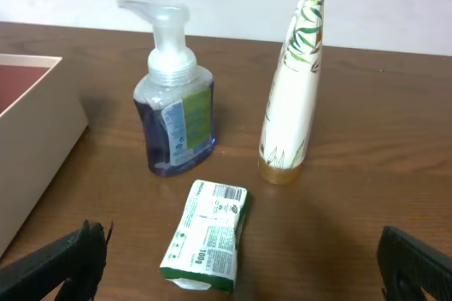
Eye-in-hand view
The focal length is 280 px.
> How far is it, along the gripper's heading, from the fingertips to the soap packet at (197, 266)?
Approx. 7.3 cm.
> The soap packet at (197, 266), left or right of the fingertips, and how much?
Left 3.1 cm.
